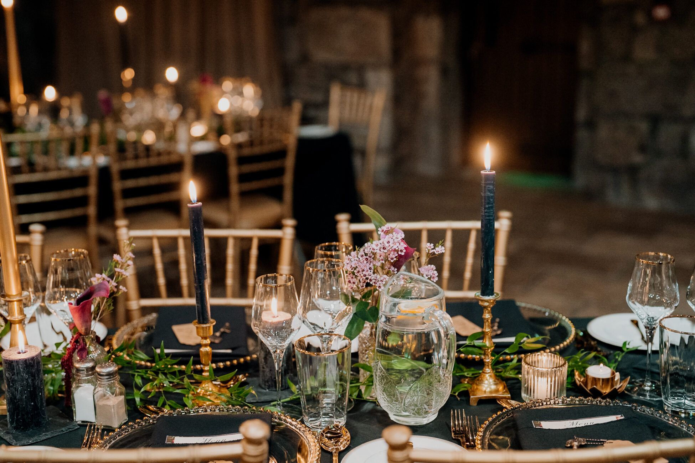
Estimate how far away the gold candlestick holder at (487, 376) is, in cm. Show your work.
Opposite edges: (479, 291), (490, 398)
Real size ~ 16.8 cm
Size in the image = sqrt((490 - 479)**2 + (398 - 291)**2) = 108 px
Focal length ~ 650 px
Depth = focal length * real size / size in the image = 650 * 16.8 / 108 = 101.1 cm
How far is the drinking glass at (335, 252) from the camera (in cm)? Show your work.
Opposite edges: (315, 247), (352, 250)
Real size ~ 7.0 cm
Size in the image = sqrt((352 - 315)**2 + (250 - 247)**2) = 37 px
Depth = focal length * real size / size in the image = 650 * 7.0 / 37 = 123.0 cm
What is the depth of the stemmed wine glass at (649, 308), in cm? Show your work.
Opposite edges: (652, 252), (651, 399)
Real size ~ 23.7 cm
Size in the image = sqrt((652 - 651)**2 + (399 - 252)**2) = 147 px
Depth = focal length * real size / size in the image = 650 * 23.7 / 147 = 104.8 cm
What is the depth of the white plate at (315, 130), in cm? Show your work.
Opposite edges: (298, 131), (336, 131)
Real size ~ 23.6 cm
Size in the image = 336 - 298 = 38 px
Depth = focal length * real size / size in the image = 650 * 23.6 / 38 = 403.7 cm
